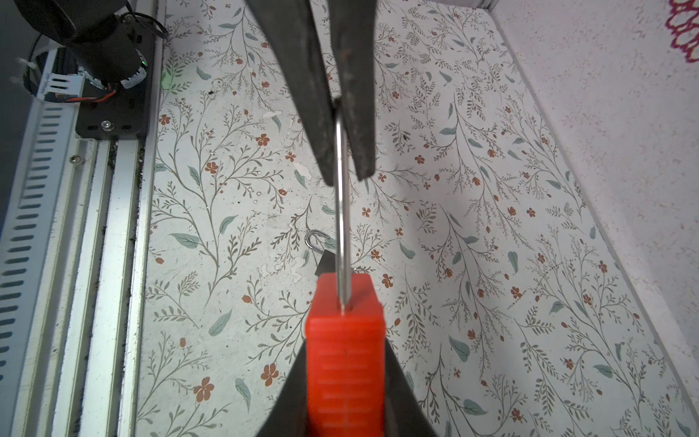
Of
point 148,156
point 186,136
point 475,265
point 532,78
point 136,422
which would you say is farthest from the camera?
point 532,78

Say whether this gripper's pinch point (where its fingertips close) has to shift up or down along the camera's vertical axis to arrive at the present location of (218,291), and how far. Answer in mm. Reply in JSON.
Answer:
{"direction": "down", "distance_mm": 35}

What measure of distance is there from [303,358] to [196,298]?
251 mm

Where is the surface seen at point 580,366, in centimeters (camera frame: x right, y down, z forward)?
(33.0, 20.5, 34.4)

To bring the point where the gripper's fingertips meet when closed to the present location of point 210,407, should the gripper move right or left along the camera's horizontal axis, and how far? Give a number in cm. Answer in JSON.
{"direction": "left", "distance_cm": 13.5}

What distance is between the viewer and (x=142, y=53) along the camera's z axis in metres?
0.347

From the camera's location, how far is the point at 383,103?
0.431m

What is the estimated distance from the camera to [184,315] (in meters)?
0.264

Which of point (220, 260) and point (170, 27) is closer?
point (220, 260)

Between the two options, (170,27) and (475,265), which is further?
(170,27)

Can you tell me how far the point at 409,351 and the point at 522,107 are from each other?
517 millimetres

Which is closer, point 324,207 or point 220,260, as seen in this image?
point 220,260

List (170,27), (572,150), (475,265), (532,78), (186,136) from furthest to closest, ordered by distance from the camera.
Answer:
(532,78) > (572,150) > (170,27) > (475,265) > (186,136)

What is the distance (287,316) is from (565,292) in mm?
422

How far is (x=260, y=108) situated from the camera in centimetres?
37.3

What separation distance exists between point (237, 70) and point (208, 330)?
13.96 inches

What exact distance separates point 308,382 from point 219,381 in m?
0.255

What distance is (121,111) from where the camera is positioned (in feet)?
1.024

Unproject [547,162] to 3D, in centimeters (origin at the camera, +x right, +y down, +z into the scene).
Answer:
(39.1, -8.9, 47.5)

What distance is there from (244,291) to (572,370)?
45.4 centimetres

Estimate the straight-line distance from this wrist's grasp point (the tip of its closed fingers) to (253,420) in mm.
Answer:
232

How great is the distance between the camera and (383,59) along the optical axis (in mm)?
471

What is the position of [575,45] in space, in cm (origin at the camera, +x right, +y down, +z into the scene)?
(46.5, -31.5, 49.5)

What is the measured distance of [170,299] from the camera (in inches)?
10.45

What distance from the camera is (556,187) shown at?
0.456m

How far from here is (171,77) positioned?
358 mm

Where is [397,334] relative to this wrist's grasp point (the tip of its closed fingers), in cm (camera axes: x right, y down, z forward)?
(6.4, 9.3, 21.0)
